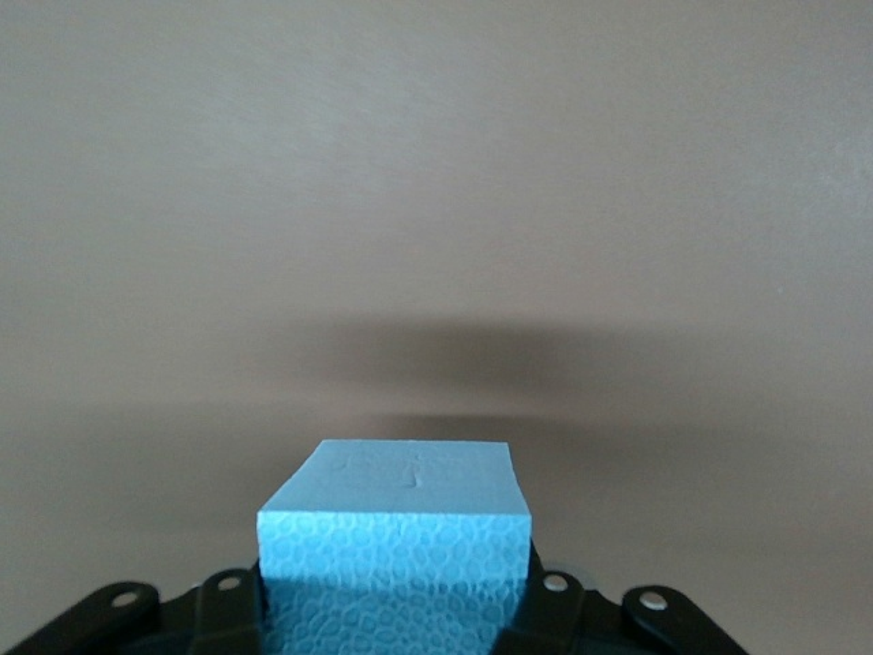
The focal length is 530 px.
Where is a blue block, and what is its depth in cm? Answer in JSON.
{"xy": [396, 542], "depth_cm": 11.3}
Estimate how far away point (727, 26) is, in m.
0.23
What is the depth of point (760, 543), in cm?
28.2
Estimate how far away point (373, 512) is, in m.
0.11
